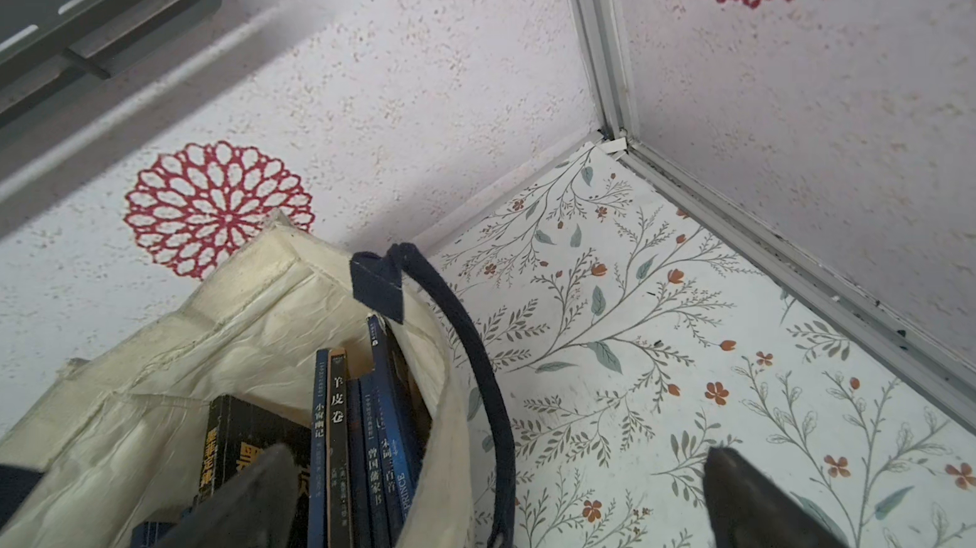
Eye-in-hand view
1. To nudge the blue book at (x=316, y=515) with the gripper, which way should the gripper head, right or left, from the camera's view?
left
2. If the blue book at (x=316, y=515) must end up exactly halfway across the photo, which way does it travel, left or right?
right
